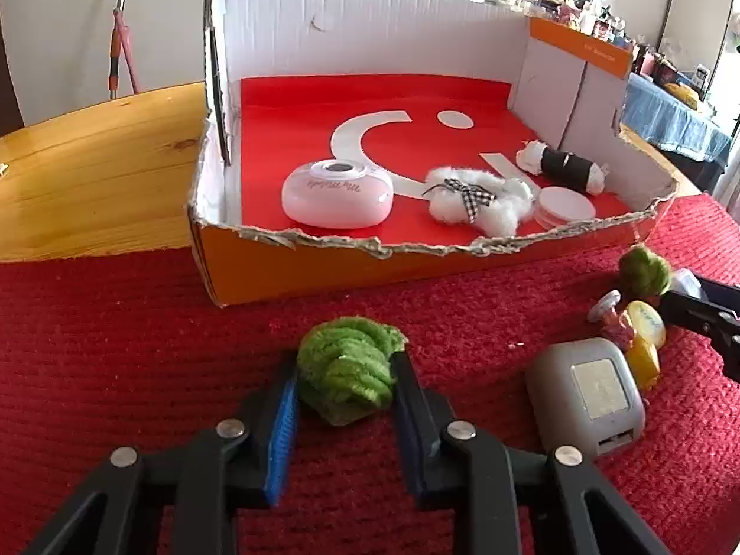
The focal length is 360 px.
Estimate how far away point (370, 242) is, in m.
0.111
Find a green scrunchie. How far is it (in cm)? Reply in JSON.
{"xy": [347, 368], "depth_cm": 10.1}
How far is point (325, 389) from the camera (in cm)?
10.4
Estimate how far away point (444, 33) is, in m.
0.262
